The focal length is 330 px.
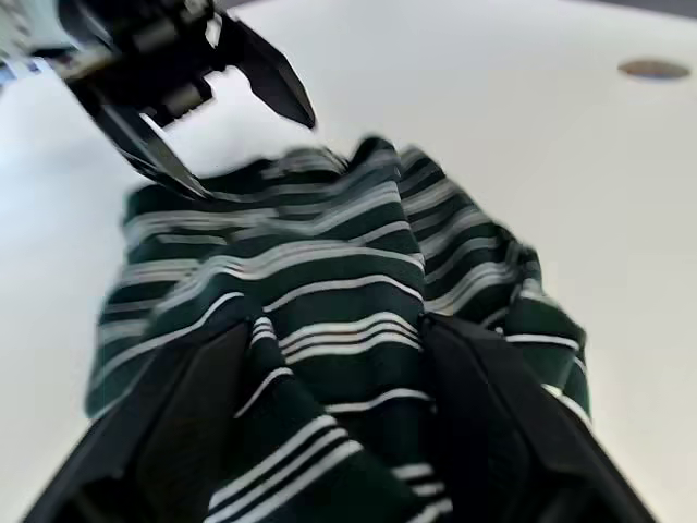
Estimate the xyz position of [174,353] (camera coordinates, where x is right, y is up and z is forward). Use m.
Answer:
(-0.036, -0.015, 0.069)

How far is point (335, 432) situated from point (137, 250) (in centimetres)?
14.4

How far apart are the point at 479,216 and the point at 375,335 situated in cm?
8.6

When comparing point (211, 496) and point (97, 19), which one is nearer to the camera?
point (211, 496)

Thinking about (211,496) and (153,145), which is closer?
(211,496)

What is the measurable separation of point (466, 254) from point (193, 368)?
11.3cm

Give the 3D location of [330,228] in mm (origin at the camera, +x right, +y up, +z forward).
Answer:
(-8, 25, 152)

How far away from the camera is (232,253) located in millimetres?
138

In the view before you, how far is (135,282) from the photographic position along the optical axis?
6.42 inches

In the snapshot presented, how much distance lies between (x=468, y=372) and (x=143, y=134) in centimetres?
18.9

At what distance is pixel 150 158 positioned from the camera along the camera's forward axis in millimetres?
170

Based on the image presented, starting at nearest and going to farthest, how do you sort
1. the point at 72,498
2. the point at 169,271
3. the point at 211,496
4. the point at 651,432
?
the point at 72,498 → the point at 211,496 → the point at 651,432 → the point at 169,271

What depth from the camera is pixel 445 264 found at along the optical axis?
0.143 meters

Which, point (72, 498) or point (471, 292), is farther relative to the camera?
point (471, 292)

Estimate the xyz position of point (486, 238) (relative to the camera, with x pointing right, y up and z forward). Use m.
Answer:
(0.060, 0.019, 0.144)

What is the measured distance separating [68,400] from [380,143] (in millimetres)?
223

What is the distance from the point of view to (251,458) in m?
0.080

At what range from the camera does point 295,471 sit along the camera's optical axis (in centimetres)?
7.7

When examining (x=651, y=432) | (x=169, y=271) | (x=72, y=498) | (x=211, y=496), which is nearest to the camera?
(x=72, y=498)

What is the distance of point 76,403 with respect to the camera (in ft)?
0.528

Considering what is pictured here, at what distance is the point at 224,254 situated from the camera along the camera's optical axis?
0.138 metres

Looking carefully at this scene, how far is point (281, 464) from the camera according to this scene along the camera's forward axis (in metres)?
0.078

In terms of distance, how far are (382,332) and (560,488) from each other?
5.8 centimetres
